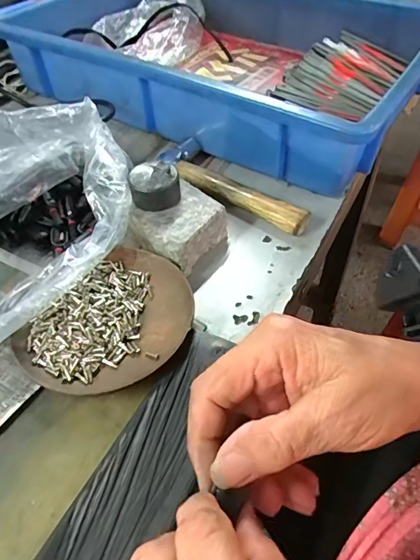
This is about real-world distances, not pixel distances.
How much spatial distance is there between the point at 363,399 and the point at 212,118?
291mm

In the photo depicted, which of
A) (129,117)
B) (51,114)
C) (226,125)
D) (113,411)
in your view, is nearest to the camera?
(113,411)

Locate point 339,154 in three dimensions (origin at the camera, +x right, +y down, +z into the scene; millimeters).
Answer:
(100, -96, 334)

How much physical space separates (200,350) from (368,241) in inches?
45.18

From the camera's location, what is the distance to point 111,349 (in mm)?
270

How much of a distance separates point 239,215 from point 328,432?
0.23 metres

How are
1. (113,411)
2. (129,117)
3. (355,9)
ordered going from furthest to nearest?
(355,9) > (129,117) > (113,411)

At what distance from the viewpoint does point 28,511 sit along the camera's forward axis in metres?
0.22

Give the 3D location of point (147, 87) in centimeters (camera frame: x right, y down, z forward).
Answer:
(-5.7, -17.6, 40.1)

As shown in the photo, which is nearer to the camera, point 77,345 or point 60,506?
point 60,506

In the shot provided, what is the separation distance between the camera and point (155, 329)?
0.918 feet

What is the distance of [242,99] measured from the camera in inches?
13.59

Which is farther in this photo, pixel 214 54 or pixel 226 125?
pixel 214 54

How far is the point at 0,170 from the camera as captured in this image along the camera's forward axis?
1.072 ft

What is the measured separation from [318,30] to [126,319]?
472mm

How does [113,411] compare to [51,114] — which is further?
[51,114]

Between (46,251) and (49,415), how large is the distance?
14.3 centimetres

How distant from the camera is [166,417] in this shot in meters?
0.24

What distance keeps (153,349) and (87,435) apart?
0.202ft

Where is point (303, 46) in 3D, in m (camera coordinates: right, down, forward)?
(0.127, -0.317, 0.592)

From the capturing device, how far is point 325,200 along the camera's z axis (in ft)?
1.25

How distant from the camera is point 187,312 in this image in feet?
0.92

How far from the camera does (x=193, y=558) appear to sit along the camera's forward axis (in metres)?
0.14
